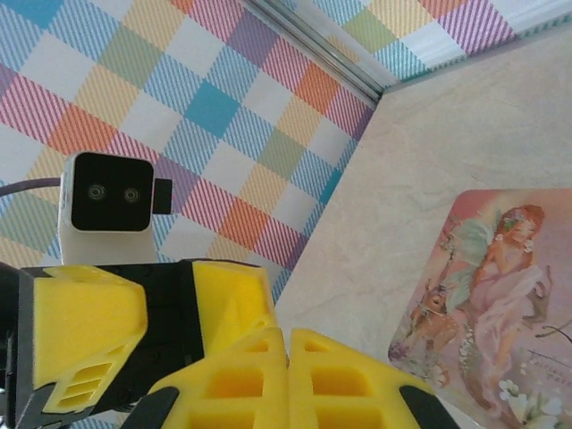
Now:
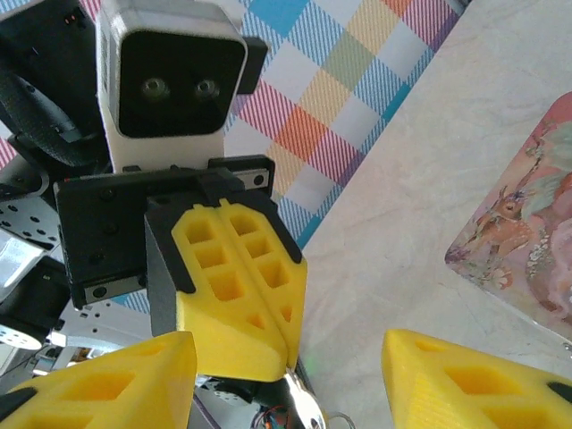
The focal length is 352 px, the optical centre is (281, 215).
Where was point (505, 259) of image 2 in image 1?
[440, 355]
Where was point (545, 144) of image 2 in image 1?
[454, 239]
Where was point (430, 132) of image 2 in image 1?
[363, 217]
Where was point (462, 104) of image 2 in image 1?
[386, 190]
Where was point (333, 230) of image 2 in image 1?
[285, 318]
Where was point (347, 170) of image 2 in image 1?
[293, 253]
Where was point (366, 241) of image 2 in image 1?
[318, 329]
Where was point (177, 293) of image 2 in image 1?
moved
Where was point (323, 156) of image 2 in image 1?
[268, 243]
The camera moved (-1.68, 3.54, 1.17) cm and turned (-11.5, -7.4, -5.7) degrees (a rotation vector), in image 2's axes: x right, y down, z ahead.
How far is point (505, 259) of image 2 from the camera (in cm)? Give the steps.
Same point in image 1: (440, 355)
Lens distortion: small
Corrected for the turn = (440, 355) rotated by (11.5, 7.4, 5.7) degrees = (474, 302)
Disparity in y = 302 - 259 = 43 px
Pixels from centre = 302 - 215 = 87 px
Depth = (focal length * move down - pixels from centre * move ahead) / disparity = (352 * 3.54 - 87 * 1.17) / 43 = (1246.08 - 101.79) / 43 = 1144.29 / 43 = 26.6 cm
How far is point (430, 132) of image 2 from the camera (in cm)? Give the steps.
Same point in image 1: (363, 217)
Lens distortion: small
Corrected for the turn = (363, 217) rotated by (11.5, 7.4, 5.7) degrees = (418, 155)
Disparity in y = 155 - 132 = 23 px
Pixels from centre = 155 - 215 = -60 px
Depth = (focal length * move down - pixels from centre * move ahead) / disparity = (352 * 3.54 - (-60) * 1.17) / 23 = (1246.08 - (-70.2)) / 23 = 1316.28 / 23 = 57.2 cm
